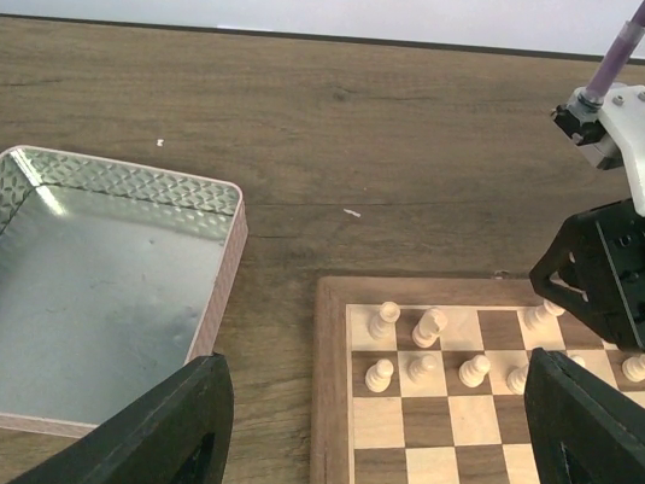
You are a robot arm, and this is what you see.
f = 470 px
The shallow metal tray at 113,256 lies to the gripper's left.
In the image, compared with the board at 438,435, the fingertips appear higher.
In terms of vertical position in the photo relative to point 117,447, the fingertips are further up.
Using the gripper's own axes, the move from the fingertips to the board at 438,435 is 3.7 centimetres right, 17.5 centimetres down and 13.2 centimetres forward.
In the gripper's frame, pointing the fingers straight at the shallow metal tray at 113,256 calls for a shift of 19.6 centimetres left and 10.6 centimetres down.
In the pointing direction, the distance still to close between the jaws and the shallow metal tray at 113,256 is 22.8 centimetres.
